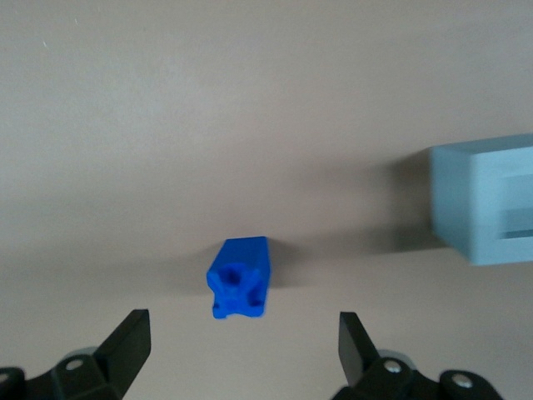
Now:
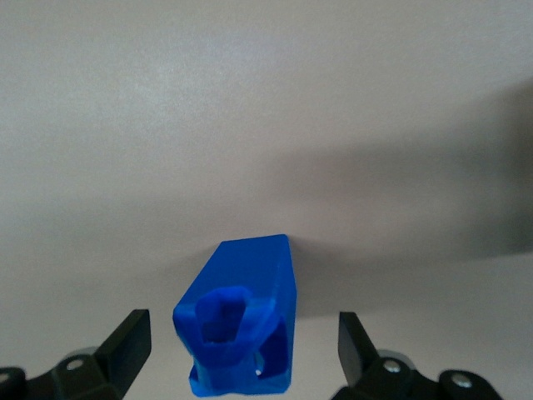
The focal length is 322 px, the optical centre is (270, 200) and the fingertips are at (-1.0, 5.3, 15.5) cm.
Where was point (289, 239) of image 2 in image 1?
[267, 239]
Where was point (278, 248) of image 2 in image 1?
[260, 244]
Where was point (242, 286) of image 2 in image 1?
[242, 263]
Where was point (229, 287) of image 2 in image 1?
[235, 263]
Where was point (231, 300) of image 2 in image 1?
[235, 270]
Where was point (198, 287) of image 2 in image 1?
[218, 263]
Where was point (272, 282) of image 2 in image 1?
[258, 261]
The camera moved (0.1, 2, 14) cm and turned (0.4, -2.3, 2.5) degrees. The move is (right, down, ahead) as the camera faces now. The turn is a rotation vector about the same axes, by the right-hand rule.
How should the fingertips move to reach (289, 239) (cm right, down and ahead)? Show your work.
Match in image 1: (267, 239)
Lens distortion: small
Corrected for the turn = (267, 239) rotated by (-0.4, 2.3, -2.5) degrees = (282, 241)
Parallax in x = 282 - 289 = -7 px, too small to triangulate
Estimated depth ~ 20.5 cm
Right of the camera = (x - centre x) * depth / focal length = (289 - 270) * 20.5 / 322 = 1.2 cm
Down from the camera = (y - centre y) * depth / focal length = (239 - 200) * 20.5 / 322 = 2.5 cm
Offset = (right, down, depth) - fingertips = (1.2, 2.5, 20.5) - (-1.0, 5.3, 15.5) = (2.2, -2.8, 5.0) cm
Between the fingers? no
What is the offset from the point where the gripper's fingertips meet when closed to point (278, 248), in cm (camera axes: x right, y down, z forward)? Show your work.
Match in image 1: (260, 244)
Lens distortion: small
Corrected for the turn = (260, 244) rotated by (-0.4, 2.3, -2.5) degrees = (275, 246)
Parallax in x = 275 - 278 = -3 px, too small to triangulate
Estimated depth ~ 18.3 cm
Right of the camera = (x - centre x) * depth / focal length = (278 - 270) * 18.3 / 322 = 0.5 cm
Down from the camera = (y - centre y) * depth / focal length = (248 - 200) * 18.3 / 322 = 2.7 cm
Offset = (right, down, depth) - fingertips = (0.5, 2.7, 18.3) - (-1.0, 5.3, 15.5) = (1.5, -2.6, 2.8) cm
Between the fingers? no
